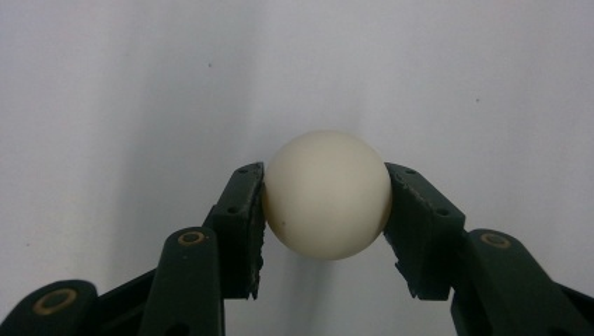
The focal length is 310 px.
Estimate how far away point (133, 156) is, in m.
0.151
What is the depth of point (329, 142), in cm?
8.3
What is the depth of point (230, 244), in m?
0.069
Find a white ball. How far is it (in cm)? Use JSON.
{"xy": [327, 196], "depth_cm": 7.2}
